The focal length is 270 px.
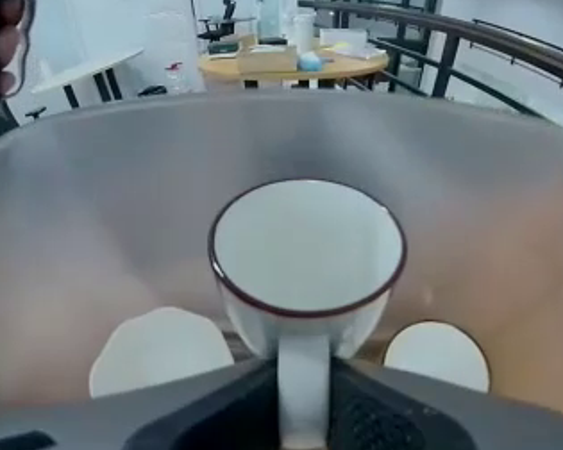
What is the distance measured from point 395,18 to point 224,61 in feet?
3.299

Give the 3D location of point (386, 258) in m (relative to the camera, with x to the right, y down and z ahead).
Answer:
(0.044, 0.014, 0.106)

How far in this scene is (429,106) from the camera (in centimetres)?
10.7

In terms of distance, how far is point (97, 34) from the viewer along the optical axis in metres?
2.003

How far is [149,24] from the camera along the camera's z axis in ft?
6.871

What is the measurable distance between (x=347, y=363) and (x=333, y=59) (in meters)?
1.279

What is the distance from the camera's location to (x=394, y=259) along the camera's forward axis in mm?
104

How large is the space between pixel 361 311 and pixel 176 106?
0.127 m

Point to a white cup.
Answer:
(308, 250)

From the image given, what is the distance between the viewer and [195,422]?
5.9 cm

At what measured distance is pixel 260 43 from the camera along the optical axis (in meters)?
1.187

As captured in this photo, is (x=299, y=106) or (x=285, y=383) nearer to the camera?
(x=285, y=383)

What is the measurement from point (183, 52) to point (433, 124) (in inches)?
117.45

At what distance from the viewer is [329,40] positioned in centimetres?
131.1

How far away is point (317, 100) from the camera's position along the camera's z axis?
114mm

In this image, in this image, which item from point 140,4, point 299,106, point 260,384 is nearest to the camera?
point 260,384

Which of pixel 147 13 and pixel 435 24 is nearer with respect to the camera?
pixel 435 24

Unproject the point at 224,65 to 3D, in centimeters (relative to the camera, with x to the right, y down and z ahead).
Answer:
(-26.5, -71.5, 109.9)
